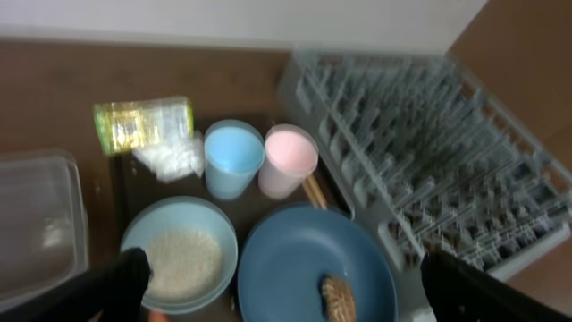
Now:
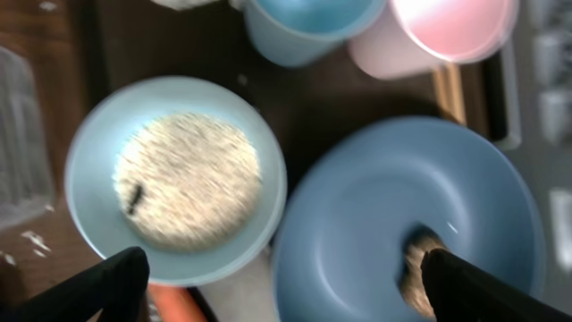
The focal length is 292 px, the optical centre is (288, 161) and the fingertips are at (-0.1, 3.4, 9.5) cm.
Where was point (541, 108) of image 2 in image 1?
[355, 194]
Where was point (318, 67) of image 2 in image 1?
[245, 196]
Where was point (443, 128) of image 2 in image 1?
[316, 212]
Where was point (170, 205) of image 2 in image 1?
[169, 280]
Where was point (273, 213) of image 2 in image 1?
[231, 267]
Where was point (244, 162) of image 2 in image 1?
[212, 251]
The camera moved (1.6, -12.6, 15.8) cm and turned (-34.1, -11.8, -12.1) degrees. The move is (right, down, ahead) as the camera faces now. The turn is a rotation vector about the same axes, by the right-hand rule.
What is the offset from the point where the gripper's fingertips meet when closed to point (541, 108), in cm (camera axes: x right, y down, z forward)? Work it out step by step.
Same point in image 1: (355, 194)
Lens distortion: small
With the camera's turn undone = (355, 194) rotated by (34.1, 11.8, 12.1) degrees = (446, 29)
Shift in x = 446 − 541 = -95 px
Pixels from centre = 446 − 288 = 158 px
Depth = (focal length × move right − pixels from centre × move ahead) ÷ shift = (292 × 1.6 − 158 × 15.8) ÷ (-95) = (467.2 − 2496.4) ÷ (-95) = -2029.2 ÷ (-95) = 21.4 cm
Right of the camera ≈ 18.8 cm
Down from the camera ≈ -3.9 cm
Offset = (right, down, depth) − fingertips = (18.8, -3.9, 21.4) − (-0.1, 3.4, 9.5) = (18.9, -7.3, 11.9) cm
Is that point where the fingertips would close? no
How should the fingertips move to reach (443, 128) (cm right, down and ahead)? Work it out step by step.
Same point in image 1: (316, 212)
Lens distortion: small
With the camera's turn undone = (316, 212) rotated by (34.1, 11.8, 12.1) degrees = (392, 42)
Shift in y = 42 − 128 = -86 px
Pixels from centre = 42 − 161 = -119 px
Depth = (focal length × move down − pixels from centre × move ahead) ÷ shift = (292 × (-12.6) − (-119) × 15.8) ÷ (-86) = (-3679.2 − (-1880.2)) ÷ (-86) = -1799 ÷ (-86) = 20.9 cm
Right of the camera = (x − centre x) × depth ÷ focal length = (443 − 288) × 20.9 ÷ 292 = 11.1 cm
Down from the camera = (y − centre y) × depth ÷ focal length = (128 − 161) × 20.9 ÷ 292 = -2.4 cm
Offset = (right, down, depth) − fingertips = (11.1, -2.4, 20.9) − (-0.1, 3.4, 9.5) = (11.2, -5.8, 11.4) cm
Is that point where the fingertips would close? no
